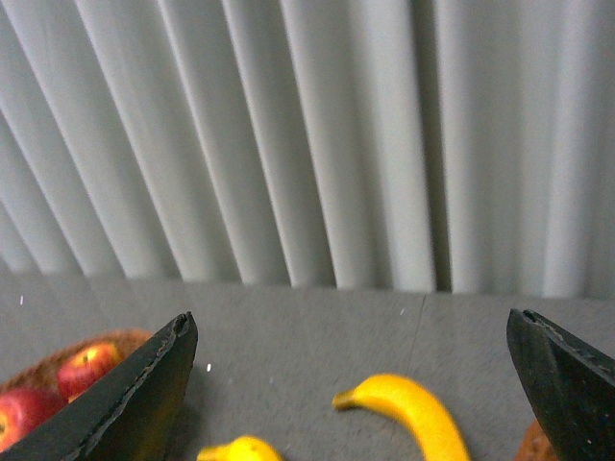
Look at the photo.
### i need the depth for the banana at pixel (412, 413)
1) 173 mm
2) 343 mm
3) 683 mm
2) 343 mm

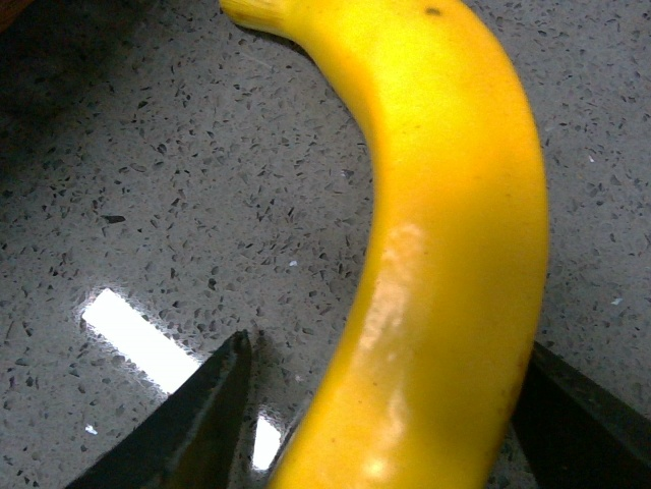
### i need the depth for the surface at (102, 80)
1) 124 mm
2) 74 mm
1) 124 mm

